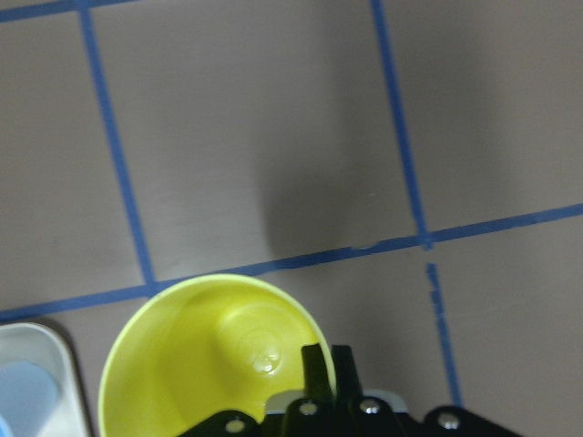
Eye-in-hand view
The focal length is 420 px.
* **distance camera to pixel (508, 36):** 0.361 m
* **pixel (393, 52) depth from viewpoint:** 0.357 m
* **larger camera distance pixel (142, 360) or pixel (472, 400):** Pixel (472, 400)
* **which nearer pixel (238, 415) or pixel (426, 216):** Pixel (238, 415)
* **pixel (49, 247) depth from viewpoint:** 0.353 m
